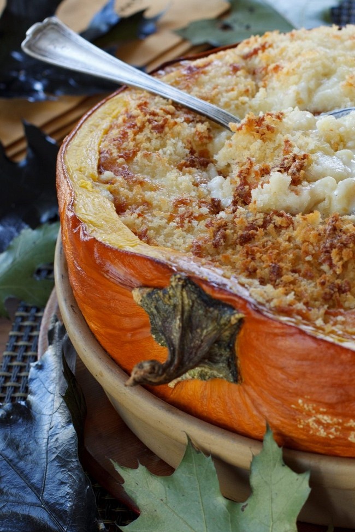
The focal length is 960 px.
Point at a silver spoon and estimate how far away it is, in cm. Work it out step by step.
Pixel: (106, 66)
Edge pixels: (28, 31), (239, 121)
Apparent size = sqrt((239 - 28)^2 + (121 - 31)^2) = 229 px
Actual size ≈ 12.5 cm
Depth = focal length * actual size / apparent size = 960 * 12.5 / 229 = 52.4 cm
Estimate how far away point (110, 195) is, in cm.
42.5
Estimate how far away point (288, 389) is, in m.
0.38
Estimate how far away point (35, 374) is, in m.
0.47
